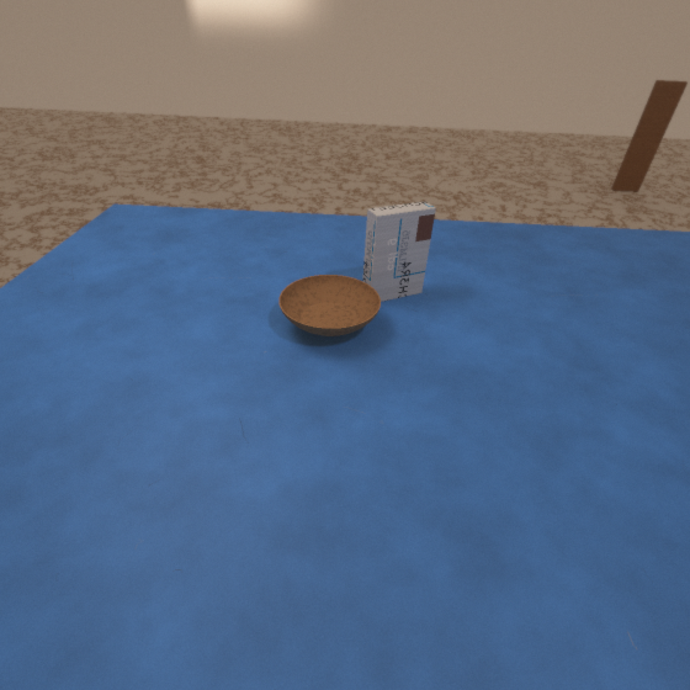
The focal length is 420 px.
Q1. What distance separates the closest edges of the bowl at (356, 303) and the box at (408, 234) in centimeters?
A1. 0.8

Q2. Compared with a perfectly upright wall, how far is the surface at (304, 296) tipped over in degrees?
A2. 47

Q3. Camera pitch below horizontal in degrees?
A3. 38

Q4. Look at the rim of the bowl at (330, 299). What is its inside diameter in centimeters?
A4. 9.2

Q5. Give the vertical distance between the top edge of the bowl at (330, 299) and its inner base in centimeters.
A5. 2.1

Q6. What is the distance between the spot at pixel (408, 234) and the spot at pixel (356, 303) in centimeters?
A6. 8.3

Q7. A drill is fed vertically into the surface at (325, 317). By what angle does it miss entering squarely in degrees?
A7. 0

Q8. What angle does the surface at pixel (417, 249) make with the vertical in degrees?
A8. 0

